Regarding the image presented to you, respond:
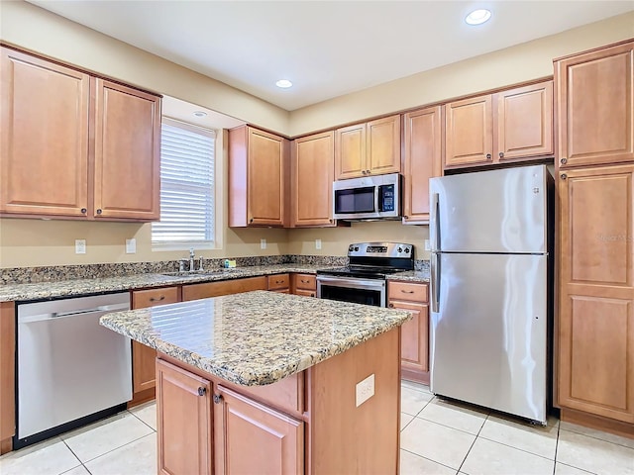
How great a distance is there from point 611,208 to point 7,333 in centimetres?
354

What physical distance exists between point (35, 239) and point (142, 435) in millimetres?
1515

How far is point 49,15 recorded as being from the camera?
2.27 metres

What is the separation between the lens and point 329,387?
107 centimetres

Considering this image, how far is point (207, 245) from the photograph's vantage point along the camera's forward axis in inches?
145

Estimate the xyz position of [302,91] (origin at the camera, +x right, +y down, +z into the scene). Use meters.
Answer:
(-0.15, -1.48, 3.56)

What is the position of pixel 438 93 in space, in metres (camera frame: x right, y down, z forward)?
(1.05, -1.25, 3.04)

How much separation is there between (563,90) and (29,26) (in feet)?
11.2

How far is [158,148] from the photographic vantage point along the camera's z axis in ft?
9.30

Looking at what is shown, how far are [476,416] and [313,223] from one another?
2.33 m

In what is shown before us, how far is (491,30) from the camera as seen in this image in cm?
248

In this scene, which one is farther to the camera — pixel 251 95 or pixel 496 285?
pixel 251 95

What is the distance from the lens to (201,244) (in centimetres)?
363

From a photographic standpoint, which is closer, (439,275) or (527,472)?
(527,472)

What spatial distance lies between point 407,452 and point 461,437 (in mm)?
398

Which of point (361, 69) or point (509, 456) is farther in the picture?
point (361, 69)

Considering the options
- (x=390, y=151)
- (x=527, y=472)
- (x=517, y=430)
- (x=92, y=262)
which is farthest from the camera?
(x=390, y=151)

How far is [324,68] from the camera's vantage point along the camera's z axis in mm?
3076

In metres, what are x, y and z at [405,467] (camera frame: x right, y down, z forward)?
(0.47, 1.22, 1.85)

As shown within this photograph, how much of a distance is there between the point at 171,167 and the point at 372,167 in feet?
6.47

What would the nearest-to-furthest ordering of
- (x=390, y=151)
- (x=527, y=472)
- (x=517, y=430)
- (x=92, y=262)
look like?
(x=527, y=472) < (x=517, y=430) < (x=92, y=262) < (x=390, y=151)

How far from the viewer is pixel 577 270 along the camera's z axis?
2227 millimetres

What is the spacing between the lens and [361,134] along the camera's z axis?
3543mm
